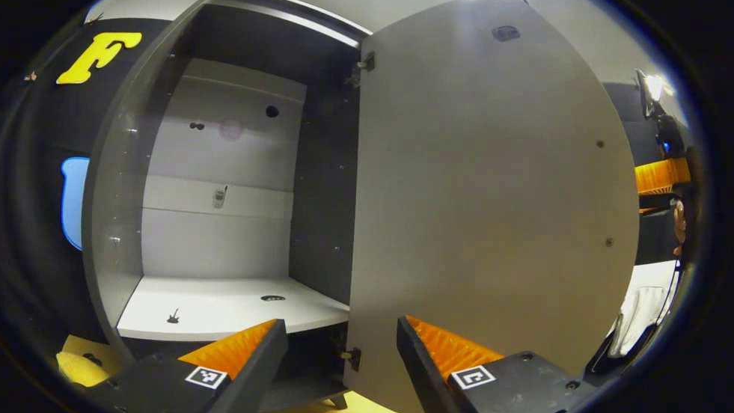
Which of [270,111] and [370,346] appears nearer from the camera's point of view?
[370,346]

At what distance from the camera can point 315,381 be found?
357 mm

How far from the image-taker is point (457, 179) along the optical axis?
0.825ft

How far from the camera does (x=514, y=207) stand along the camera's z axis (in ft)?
0.663

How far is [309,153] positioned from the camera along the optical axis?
546 millimetres

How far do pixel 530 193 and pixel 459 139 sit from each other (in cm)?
10.6

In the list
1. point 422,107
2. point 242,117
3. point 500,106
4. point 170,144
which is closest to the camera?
point 500,106

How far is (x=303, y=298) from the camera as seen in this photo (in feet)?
1.359

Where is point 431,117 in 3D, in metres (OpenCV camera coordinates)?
(0.085, -0.128, 0.281)

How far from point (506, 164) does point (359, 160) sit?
23.5 cm

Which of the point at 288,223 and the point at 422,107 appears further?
the point at 288,223

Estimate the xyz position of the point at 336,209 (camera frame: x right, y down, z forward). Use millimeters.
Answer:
(-56, 5, 433)

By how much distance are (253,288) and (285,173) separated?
33.6cm

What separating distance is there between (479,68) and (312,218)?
0.440m

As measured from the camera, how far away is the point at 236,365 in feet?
0.246

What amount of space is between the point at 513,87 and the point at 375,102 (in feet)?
0.752

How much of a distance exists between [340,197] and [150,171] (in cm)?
43.7

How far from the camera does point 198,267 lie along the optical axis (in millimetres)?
432

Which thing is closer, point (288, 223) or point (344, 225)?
point (344, 225)

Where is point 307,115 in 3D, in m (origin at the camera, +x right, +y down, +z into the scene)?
(-0.154, -0.280, 0.589)

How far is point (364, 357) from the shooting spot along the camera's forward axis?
31.9 centimetres

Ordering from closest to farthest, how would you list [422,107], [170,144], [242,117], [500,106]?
[500,106], [422,107], [170,144], [242,117]

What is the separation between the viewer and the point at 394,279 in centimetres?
30.3
